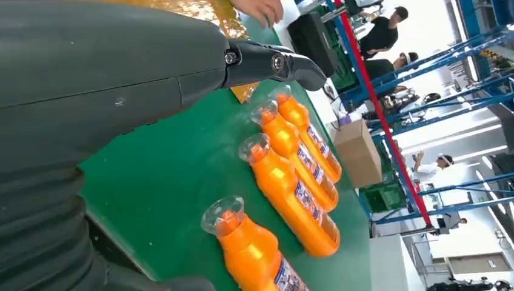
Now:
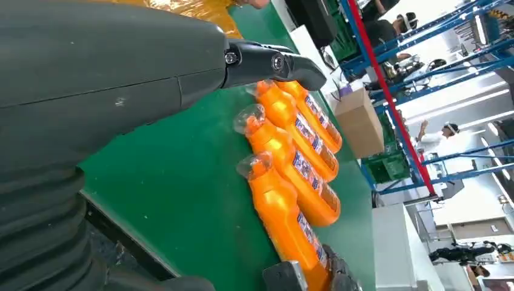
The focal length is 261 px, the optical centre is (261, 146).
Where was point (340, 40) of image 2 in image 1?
[339, 71]
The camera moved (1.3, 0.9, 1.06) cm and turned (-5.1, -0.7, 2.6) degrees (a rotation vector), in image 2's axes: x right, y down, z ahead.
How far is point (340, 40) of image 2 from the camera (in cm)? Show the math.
Match in image 1: (339, 71)
Lens distortion: small
With the camera's turn undone = (339, 71) rotated by (5.1, 0.7, -2.6) degrees = (341, 41)
Parallax in x = 341 − 340 = 1 px, too small to triangulate
Depth by eye ≈ 230.3 cm
